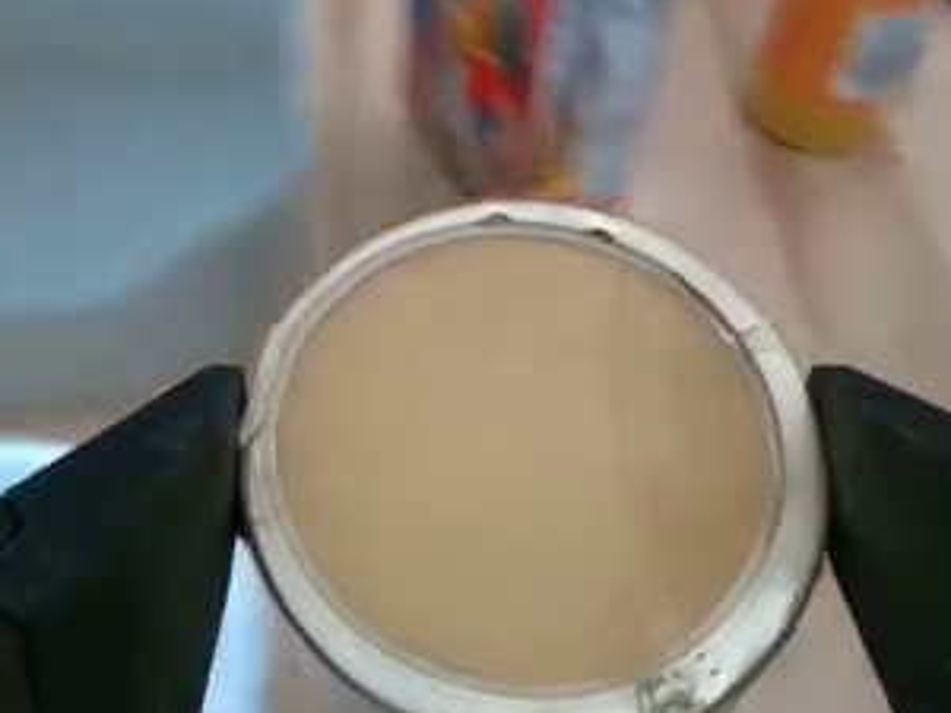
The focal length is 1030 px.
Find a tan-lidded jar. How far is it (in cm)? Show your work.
Location: (524, 470)
Opposite edges: (326, 273), (741, 688)
Apparent span = sqrt((741 - 326)^2 + (688 - 273)^2) = 587 px
Physical span: about 5.8 cm
Depth = focal length * physical span / apparent span = 1030 * 5.8 / 587 = 10.2 cm
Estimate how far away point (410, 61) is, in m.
0.33
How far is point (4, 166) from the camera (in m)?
0.33
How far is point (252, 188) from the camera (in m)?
0.33
